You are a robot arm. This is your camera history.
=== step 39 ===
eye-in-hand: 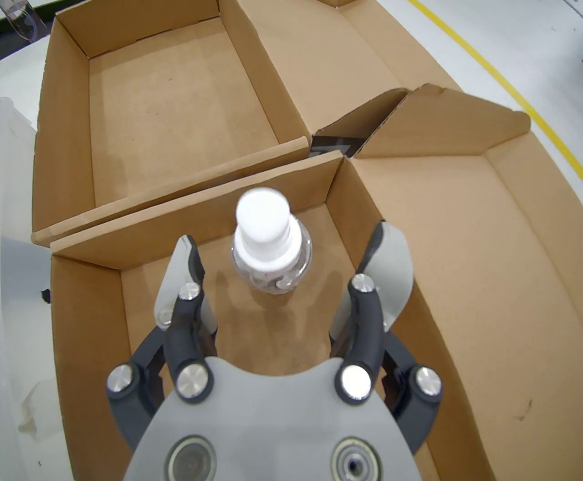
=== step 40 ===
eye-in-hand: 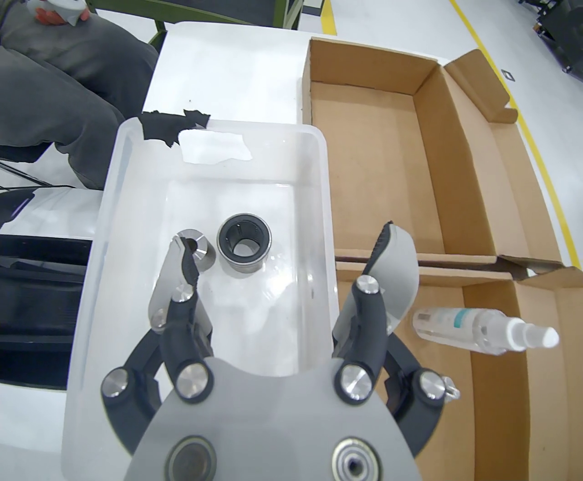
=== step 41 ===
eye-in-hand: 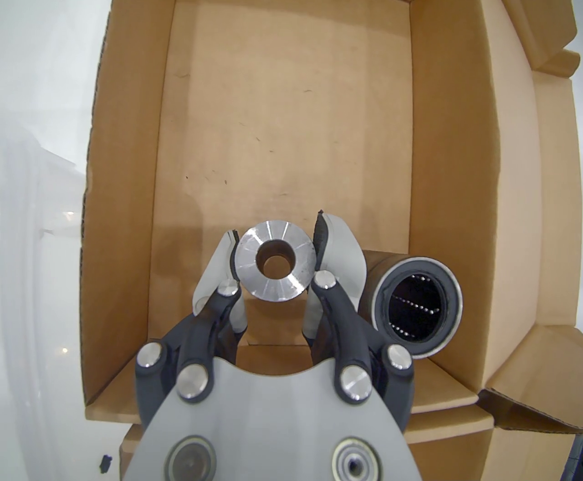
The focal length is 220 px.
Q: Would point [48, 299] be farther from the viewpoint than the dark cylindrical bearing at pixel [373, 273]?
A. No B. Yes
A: B. Yes
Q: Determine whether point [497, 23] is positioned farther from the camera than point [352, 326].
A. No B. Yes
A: B. Yes
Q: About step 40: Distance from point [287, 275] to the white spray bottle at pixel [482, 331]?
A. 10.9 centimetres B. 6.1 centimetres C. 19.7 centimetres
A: C. 19.7 centimetres
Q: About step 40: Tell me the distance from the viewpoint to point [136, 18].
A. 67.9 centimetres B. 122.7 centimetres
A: B. 122.7 centimetres
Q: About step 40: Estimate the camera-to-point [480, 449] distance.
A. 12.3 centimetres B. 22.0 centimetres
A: B. 22.0 centimetres
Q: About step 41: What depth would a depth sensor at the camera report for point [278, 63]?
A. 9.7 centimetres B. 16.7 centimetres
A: B. 16.7 centimetres
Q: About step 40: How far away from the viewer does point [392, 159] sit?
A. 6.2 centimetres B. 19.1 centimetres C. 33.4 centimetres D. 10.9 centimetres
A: C. 33.4 centimetres
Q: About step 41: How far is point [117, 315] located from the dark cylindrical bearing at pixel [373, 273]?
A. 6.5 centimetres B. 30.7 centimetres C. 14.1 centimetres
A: C. 14.1 centimetres
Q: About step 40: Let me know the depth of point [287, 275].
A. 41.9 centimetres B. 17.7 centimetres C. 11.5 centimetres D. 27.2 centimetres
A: D. 27.2 centimetres
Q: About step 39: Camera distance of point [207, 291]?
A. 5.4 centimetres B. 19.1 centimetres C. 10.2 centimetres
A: B. 19.1 centimetres
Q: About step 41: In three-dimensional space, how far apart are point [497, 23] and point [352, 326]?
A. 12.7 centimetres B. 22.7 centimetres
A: B. 22.7 centimetres
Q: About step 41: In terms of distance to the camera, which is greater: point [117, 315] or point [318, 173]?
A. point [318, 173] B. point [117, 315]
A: A. point [318, 173]
